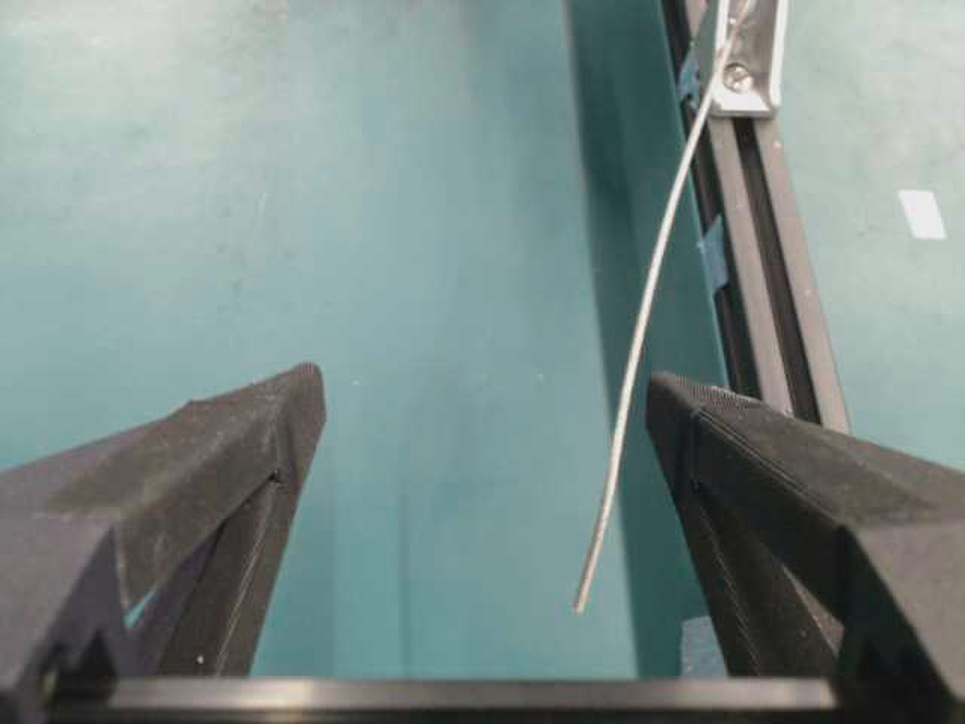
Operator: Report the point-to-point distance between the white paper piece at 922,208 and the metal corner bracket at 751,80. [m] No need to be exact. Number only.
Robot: 0.08
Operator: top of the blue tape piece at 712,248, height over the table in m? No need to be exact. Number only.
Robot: 0.03
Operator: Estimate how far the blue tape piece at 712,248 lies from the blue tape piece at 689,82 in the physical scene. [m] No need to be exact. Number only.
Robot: 0.06
